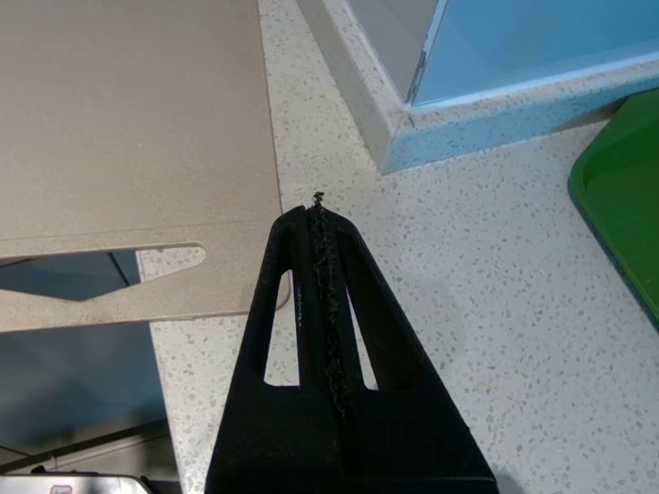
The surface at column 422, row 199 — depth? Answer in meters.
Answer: 0.369 meters
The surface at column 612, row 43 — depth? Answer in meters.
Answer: 0.355 meters
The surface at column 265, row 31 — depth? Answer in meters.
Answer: 0.422 meters
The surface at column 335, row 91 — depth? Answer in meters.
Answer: 0.402 meters
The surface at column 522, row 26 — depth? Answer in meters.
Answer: 0.312 meters
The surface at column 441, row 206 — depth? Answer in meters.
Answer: 0.368 meters
